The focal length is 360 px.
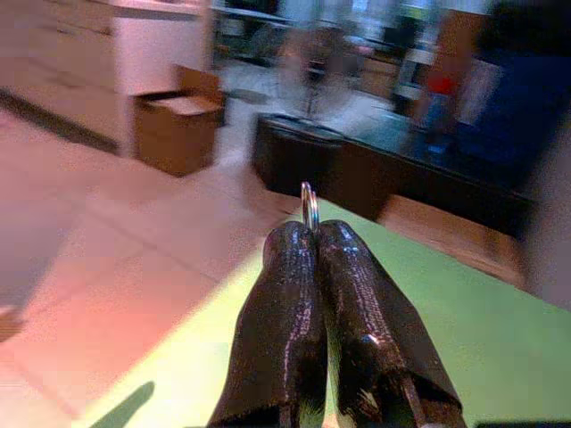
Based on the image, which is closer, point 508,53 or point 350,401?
point 350,401

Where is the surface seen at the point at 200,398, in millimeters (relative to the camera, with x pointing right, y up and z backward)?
(-70, -156, -301)

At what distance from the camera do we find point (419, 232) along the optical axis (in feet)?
2.594

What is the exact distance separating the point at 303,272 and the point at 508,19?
104.8 centimetres

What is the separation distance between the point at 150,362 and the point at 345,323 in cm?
30.8

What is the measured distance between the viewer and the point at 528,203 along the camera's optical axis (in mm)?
829

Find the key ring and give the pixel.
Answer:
(309, 202)

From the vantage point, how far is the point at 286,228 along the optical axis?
0.089m

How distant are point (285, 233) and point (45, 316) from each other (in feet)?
3.409

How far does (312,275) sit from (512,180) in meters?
0.988

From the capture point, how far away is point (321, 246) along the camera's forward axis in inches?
3.23

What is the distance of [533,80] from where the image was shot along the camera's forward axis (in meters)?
0.846

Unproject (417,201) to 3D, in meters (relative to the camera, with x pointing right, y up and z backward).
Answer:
(0.329, 0.025, -0.894)

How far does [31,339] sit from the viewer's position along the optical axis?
85.4 cm

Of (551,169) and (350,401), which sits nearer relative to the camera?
(350,401)

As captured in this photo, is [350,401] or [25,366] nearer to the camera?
[350,401]

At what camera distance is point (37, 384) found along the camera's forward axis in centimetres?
79.3

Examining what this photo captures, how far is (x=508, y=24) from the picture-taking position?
0.847m
